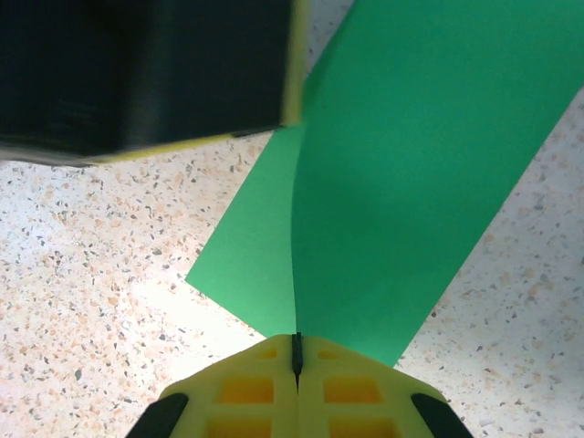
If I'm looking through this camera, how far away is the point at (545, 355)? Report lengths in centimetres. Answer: 13.9 centimetres
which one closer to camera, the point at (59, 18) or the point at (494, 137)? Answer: the point at (59, 18)
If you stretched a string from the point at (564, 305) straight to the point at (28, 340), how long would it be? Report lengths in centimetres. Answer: 24.4 centimetres
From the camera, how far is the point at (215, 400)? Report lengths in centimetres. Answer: 6.4 centimetres
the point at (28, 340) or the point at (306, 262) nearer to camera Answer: the point at (306, 262)
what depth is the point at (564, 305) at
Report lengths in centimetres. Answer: 13.9 centimetres
